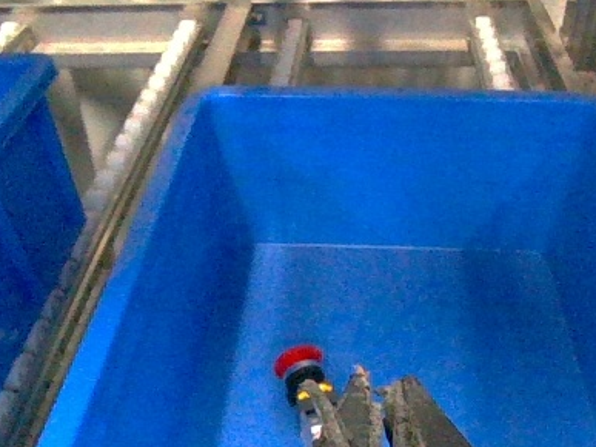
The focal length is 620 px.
Checking the box seen at (133, 389) against point (519, 438), the farther from the camera turns out to be point (519, 438).
The distance from the camera to the red button seen at (302, 369) comes out to 47.4 centimeters.
Given point (311, 255) and point (508, 330), the farther one from the lens is point (311, 255).
Between point (125, 346) and point (257, 392), the one that lies farther from the camera is point (257, 392).
Point (102, 247) is at a depth of 61.8 centimeters.
